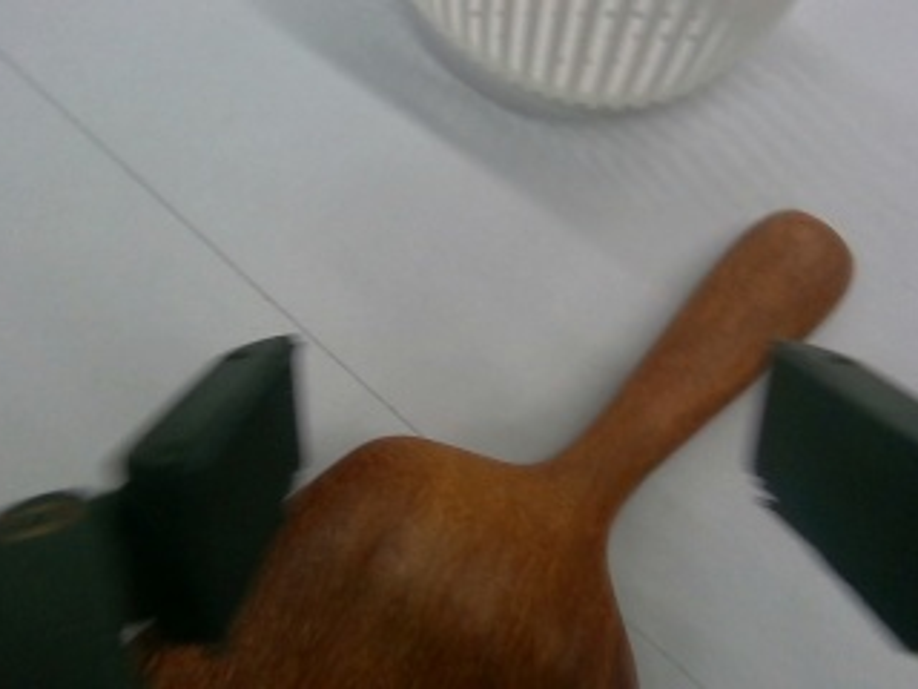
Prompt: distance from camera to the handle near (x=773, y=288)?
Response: about 15.2 cm

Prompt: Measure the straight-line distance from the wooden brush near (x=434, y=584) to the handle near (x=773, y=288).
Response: about 10.5 cm

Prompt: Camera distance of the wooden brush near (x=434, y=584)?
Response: about 11.9 cm

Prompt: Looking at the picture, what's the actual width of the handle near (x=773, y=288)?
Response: about 2.2 cm

